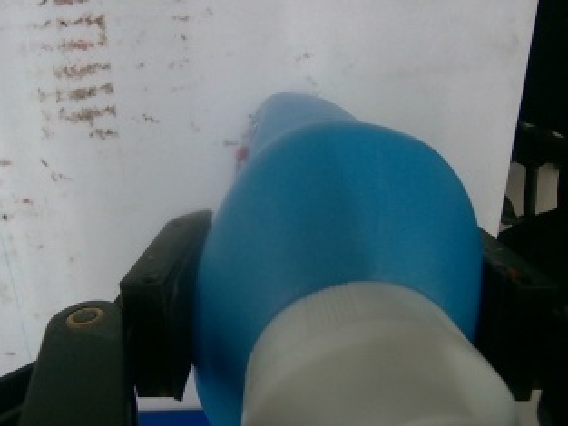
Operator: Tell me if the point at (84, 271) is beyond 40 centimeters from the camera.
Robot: nope
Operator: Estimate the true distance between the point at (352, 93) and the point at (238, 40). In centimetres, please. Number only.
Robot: 6.0
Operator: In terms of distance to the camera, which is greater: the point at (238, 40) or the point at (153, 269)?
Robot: point at (238, 40)
